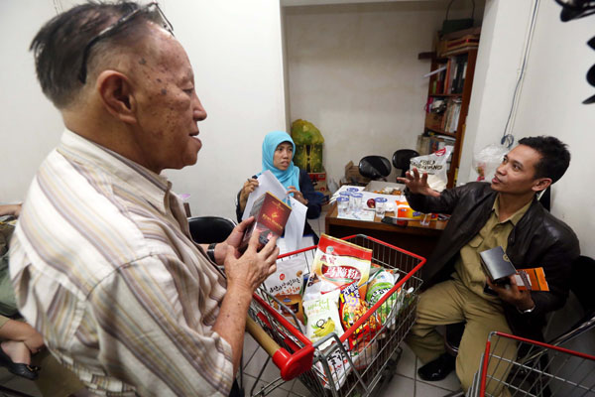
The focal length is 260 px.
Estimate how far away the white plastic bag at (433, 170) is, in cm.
164.7
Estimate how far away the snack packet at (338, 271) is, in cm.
106.4
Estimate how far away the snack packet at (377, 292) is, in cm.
103.6
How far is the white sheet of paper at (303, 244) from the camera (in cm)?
142.6
